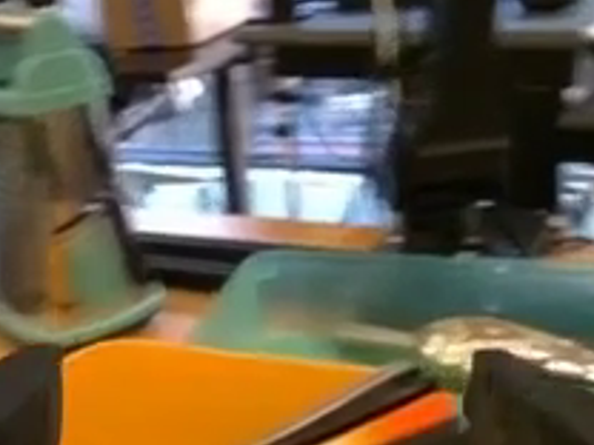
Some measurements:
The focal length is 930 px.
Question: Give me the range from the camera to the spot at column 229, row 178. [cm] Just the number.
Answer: 254.4

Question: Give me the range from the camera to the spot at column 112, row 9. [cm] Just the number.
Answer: 229.2

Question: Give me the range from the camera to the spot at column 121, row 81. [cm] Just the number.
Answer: 226.6

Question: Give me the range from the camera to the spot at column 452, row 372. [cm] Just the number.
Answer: 58.9

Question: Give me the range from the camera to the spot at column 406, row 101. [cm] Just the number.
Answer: 64.2

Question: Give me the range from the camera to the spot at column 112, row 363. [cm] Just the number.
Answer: 52.5

